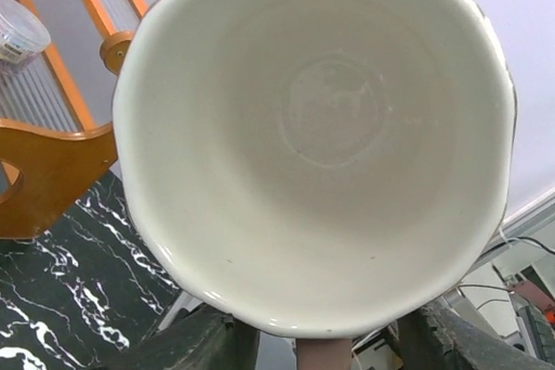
Are the gripper and the mug @ (315, 94) aligned to within 4 centimetres?
no

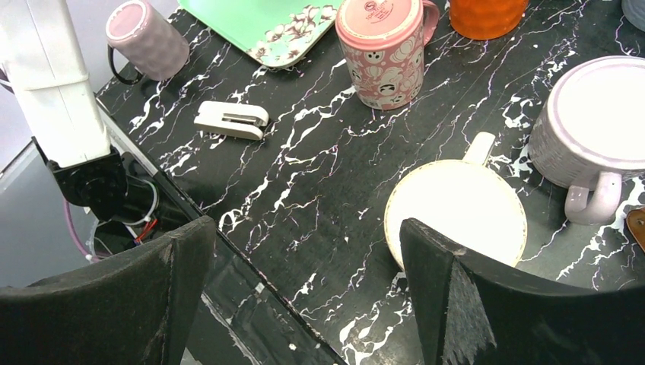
Are the gripper and the small pink faceted mug @ (383, 30) aligned to within 3 centimetres?
no

